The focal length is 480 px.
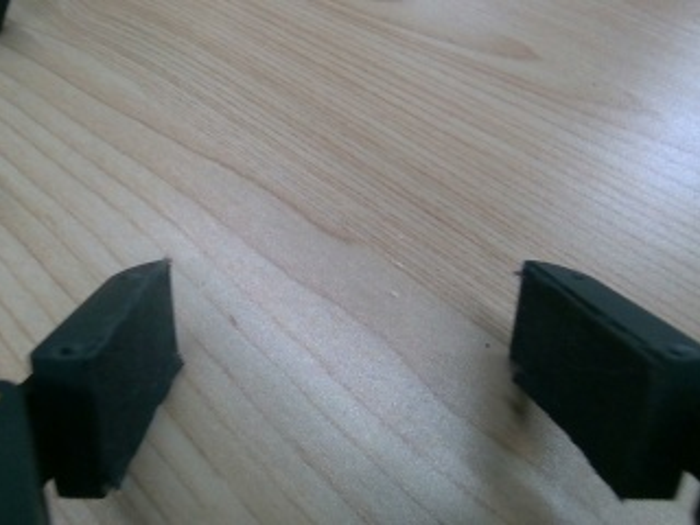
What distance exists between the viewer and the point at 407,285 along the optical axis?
0.374ft

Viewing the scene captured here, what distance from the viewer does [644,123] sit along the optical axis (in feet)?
0.482

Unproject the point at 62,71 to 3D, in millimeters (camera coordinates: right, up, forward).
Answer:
(-91, 61, 141)

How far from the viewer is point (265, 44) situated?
0.153 meters

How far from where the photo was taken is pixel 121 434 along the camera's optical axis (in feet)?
0.204

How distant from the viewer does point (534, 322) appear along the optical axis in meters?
0.090

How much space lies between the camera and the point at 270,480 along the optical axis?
90 millimetres

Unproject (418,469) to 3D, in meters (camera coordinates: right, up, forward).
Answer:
(0.013, -0.040, 0.094)

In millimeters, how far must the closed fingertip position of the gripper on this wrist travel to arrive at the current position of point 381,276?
11

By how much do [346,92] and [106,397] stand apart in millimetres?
115

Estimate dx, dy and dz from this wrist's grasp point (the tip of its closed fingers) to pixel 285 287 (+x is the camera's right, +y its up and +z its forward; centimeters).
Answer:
(-1.3, 0.3, -0.2)

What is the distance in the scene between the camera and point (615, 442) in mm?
73

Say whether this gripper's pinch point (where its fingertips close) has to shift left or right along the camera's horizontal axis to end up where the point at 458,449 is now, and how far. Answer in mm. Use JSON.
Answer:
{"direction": "right", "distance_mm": 23}

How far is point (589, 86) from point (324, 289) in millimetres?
109

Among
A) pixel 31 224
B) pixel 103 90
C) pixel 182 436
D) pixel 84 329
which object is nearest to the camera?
pixel 84 329

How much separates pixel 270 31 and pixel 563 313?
0.130m

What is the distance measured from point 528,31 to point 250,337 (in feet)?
0.457

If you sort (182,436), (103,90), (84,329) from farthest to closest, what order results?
(103,90) → (182,436) → (84,329)

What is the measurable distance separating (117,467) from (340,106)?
0.113 meters

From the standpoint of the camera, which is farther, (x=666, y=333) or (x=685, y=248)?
(x=685, y=248)

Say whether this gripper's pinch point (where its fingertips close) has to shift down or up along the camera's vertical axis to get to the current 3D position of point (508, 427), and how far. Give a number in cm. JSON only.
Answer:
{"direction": "down", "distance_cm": 2.5}

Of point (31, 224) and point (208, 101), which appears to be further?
point (208, 101)

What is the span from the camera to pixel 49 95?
0.445 ft

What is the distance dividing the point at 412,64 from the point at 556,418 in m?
0.114

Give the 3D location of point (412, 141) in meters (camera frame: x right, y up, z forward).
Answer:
(0.017, 0.034, 0.137)

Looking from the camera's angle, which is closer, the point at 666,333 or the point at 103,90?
the point at 666,333

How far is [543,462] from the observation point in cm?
9.7
